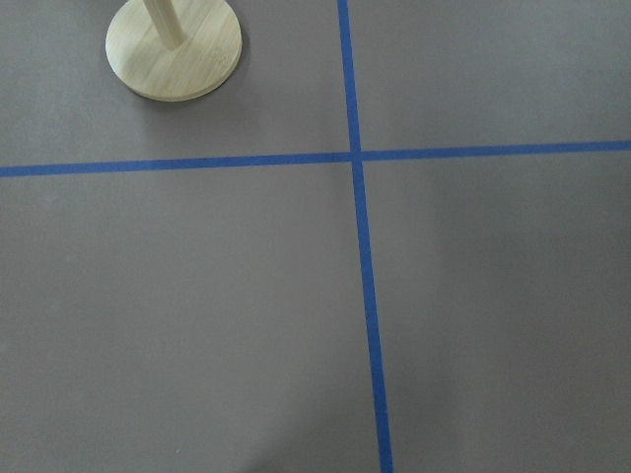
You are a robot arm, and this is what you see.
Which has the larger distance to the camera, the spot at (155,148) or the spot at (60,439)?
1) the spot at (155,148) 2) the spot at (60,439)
1

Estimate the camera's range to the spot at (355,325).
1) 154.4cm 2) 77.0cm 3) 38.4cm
3

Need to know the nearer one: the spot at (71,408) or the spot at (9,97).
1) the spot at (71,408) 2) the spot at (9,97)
1

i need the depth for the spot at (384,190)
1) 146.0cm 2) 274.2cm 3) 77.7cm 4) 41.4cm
4

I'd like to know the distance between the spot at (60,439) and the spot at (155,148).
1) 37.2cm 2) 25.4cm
2

